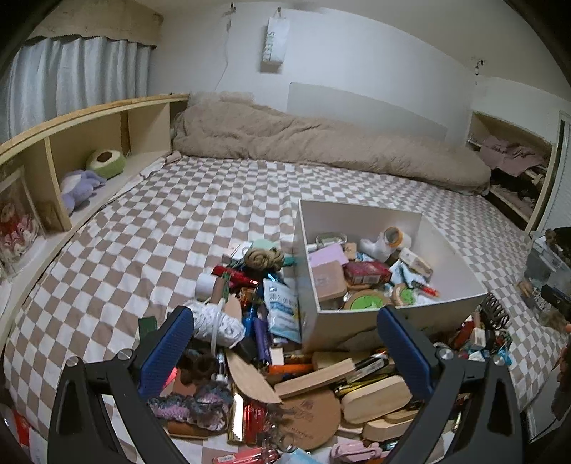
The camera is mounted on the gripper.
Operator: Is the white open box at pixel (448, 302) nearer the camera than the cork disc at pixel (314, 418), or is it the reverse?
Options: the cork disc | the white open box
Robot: the cork disc
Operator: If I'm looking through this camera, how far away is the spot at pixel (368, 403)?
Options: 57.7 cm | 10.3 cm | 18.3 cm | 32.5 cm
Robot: 18.3 cm
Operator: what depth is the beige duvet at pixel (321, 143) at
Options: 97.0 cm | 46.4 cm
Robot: 97.0 cm
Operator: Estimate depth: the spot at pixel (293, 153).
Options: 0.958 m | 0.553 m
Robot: 0.958 m
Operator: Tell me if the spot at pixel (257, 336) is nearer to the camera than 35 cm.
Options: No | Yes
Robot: Yes
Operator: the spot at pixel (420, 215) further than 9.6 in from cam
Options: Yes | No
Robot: Yes
